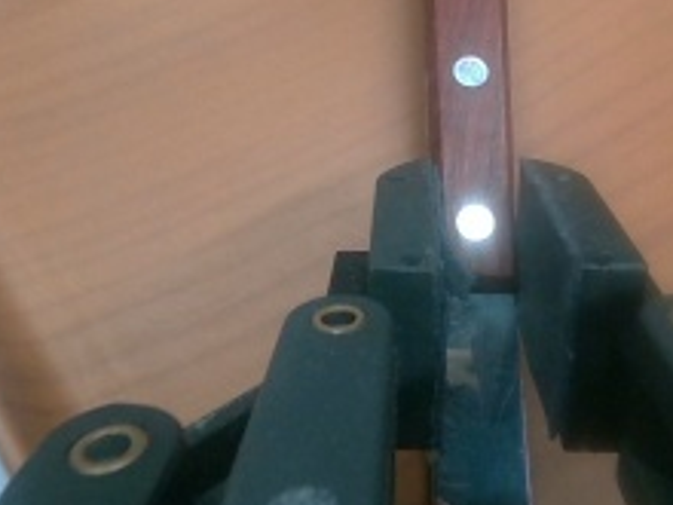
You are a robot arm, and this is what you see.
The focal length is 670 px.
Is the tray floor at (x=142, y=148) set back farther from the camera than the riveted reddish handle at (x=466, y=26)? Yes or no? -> yes
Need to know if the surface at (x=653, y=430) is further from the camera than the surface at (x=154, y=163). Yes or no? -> no
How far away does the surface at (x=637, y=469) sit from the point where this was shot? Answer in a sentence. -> The surface at (x=637, y=469) lies at roughly 7.4 centimetres from the camera.
